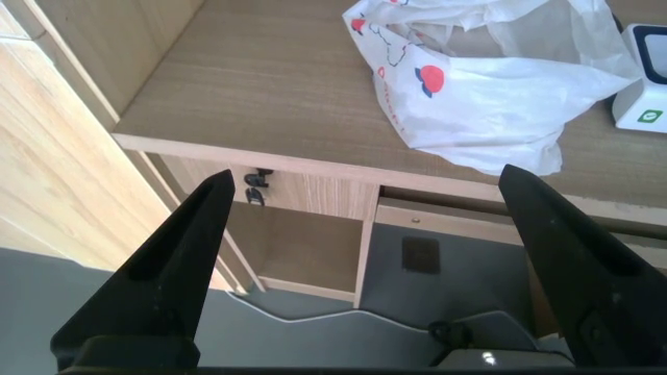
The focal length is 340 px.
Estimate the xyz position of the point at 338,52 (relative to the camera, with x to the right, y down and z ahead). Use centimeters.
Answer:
(0.7, -19.9, 47.8)

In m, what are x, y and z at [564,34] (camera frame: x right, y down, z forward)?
(0.288, -0.200, 0.422)

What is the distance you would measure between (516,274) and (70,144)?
3.645 feet

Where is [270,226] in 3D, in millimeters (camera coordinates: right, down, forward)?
(-174, 89, 949)

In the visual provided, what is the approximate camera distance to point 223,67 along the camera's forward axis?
46.1 cm

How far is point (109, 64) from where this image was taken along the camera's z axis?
0.388 metres

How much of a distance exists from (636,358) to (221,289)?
1.044 metres

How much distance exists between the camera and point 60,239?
2.753 feet

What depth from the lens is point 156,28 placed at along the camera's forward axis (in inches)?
17.87

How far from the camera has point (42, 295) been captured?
3.523 feet

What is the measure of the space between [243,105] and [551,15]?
409mm

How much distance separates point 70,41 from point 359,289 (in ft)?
2.295

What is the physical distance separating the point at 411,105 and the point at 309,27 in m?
0.264

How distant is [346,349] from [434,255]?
1.262 ft

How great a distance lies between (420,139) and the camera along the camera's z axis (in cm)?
35.1

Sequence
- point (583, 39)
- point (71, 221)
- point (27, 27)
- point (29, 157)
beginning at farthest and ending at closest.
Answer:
1. point (71, 221)
2. point (29, 157)
3. point (583, 39)
4. point (27, 27)

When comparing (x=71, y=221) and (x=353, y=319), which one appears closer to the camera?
(x=71, y=221)

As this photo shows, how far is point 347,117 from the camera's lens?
40.8cm

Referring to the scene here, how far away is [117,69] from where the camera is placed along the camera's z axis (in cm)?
39.9

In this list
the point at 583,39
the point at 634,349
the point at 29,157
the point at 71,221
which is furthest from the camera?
the point at 71,221

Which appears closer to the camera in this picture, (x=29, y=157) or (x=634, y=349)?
(x=634, y=349)

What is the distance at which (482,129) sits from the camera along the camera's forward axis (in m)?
0.323

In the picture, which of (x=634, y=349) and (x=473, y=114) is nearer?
(x=634, y=349)
